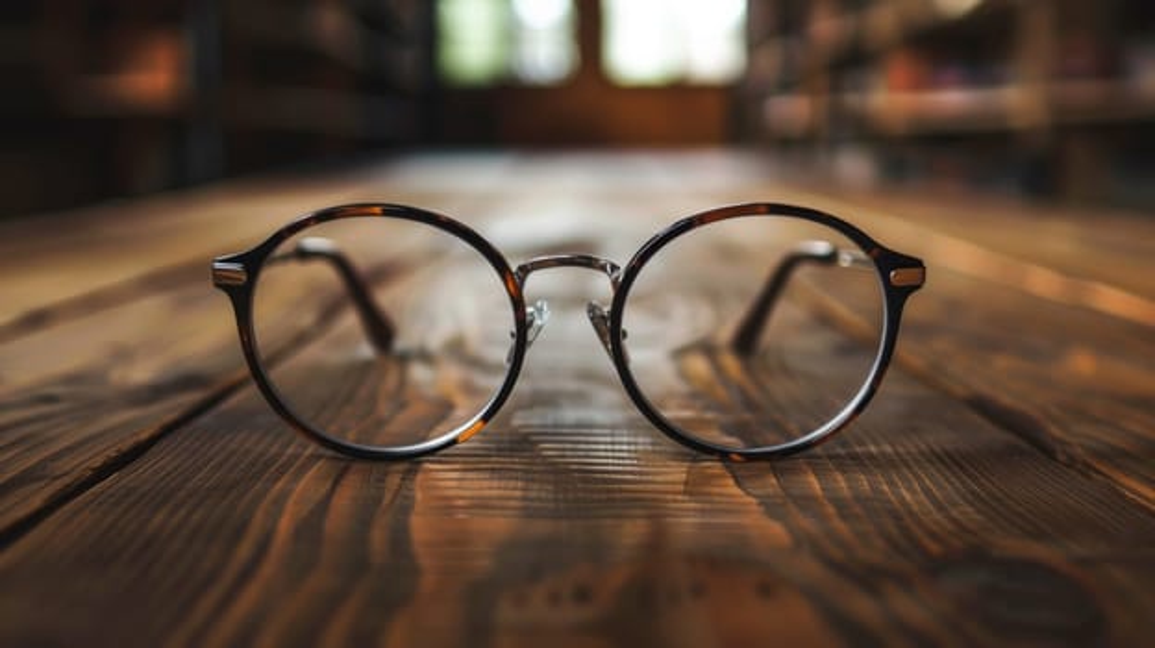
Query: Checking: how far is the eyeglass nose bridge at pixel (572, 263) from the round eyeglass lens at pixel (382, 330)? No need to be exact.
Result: The distance of the eyeglass nose bridge at pixel (572, 263) from the round eyeglass lens at pixel (382, 330) is about 9 cm.
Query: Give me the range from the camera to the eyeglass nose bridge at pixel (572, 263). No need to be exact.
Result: The camera depth at the eyeglass nose bridge at pixel (572, 263) is 30 cm.
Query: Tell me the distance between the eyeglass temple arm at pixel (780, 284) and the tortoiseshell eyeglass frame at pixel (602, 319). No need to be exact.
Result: The eyeglass temple arm at pixel (780, 284) and the tortoiseshell eyeglass frame at pixel (602, 319) are 9 cm apart.
